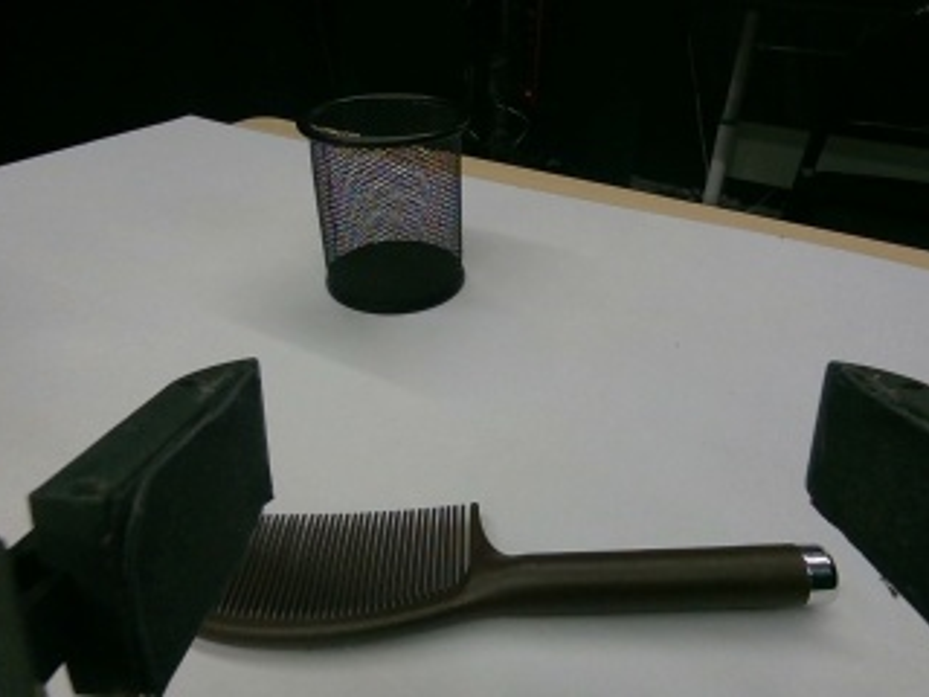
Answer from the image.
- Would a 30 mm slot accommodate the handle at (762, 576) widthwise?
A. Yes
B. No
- A.
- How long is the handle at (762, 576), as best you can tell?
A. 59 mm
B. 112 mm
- B.
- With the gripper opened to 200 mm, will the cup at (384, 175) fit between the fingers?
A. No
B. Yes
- B.
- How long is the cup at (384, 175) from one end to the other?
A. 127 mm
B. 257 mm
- A.
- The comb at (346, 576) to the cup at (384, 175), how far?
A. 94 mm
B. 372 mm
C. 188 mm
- C.
